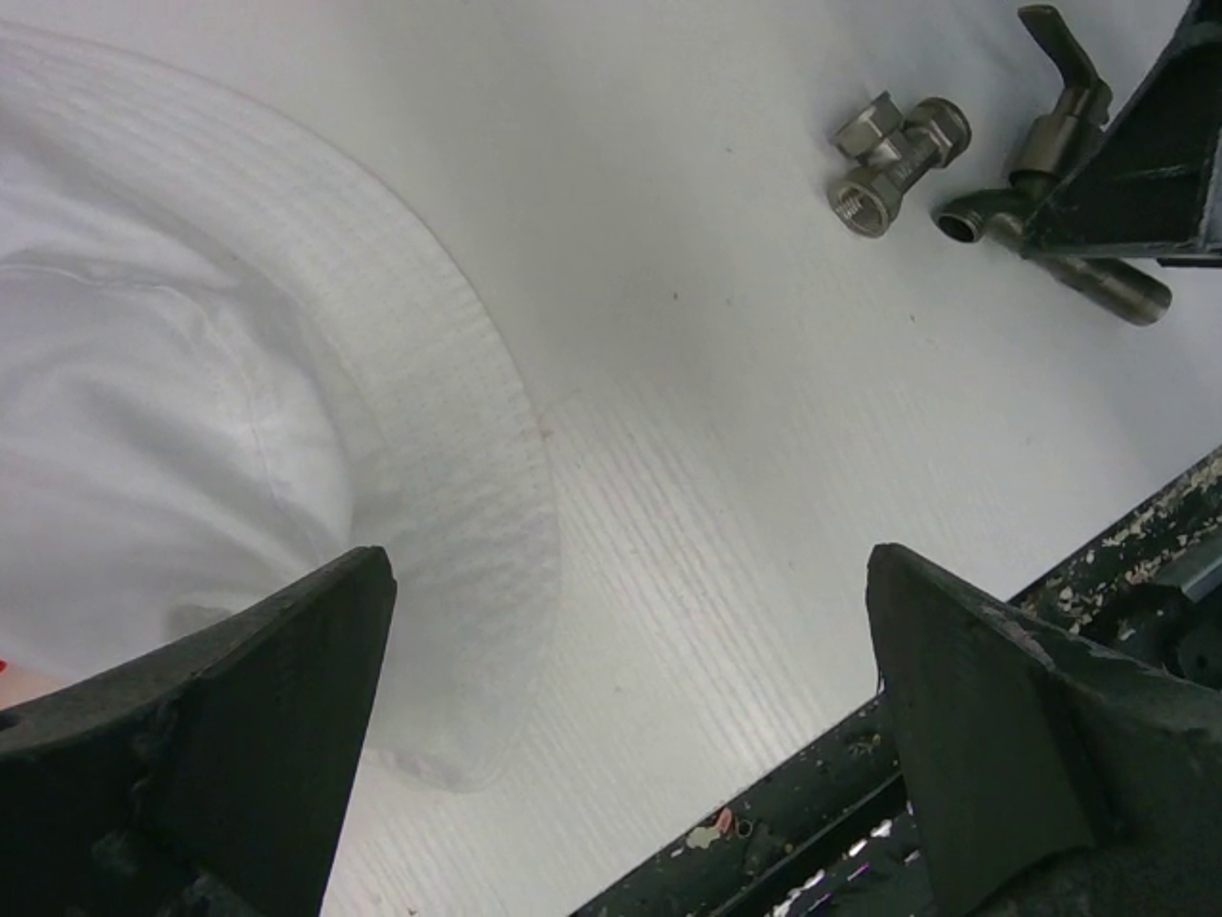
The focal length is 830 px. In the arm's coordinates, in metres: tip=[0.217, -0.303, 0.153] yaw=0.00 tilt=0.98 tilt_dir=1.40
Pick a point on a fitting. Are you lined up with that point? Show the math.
Fitting: pixel (896, 155)
Where the gripper would land if lowered straight down: (531, 544)
Gap right in the picture ≈ 0.132 m
Gap up in the picture ≈ 0.143 m
Picture right, in the arm's axes = (cos(yaw), sin(yaw)) = (cos(0.00), sin(0.00)) = (1.000, 0.000)
Picture up, in the arm's axes = (-sin(yaw), cos(yaw)) = (0.000, 1.000)
Move = gap right · picture right + gap up · picture up = 0.132 · (1.000, 0.000) + 0.143 · (0.000, 1.000) = (0.132, 0.143) m
Goal = tip + move = (0.217, -0.303) + (0.132, 0.143) = (0.349, -0.160) m
Length of the move = √(0.132² + 0.143²) = 0.195 m
Lined up (within 0.02 m)? 0.195 ≥ 0.02, so no
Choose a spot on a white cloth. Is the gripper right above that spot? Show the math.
White cloth: pixel (199, 383)
Where the gripper would land if lowered straight down: (531, 544)
Gap right in the picture ≈ -0.089 m
Gap up in the picture ≈ 0.042 m
Picture right, in the arm's axes = (cos(yaw), sin(yaw)) = (cos(0.00), sin(0.00)) = (1.000, 0.000)
Picture up, in the arm's axes = (-sin(yaw), cos(yaw)) = (0.000, 1.000)
Move = gap right · picture right + gap up · picture up = -0.089 · (1.000, 0.000) + 0.042 · (0.000, 1.000) = (-0.089, 0.042) m
Goal = tip + move = (0.217, -0.303) + (-0.089, 0.042) = (0.128, -0.261) m
Length of the move = √((-0.089)² + 0.042²) = 0.098 m
Lined up (within 0.02 m)? 0.098 ≥ 0.02, so no
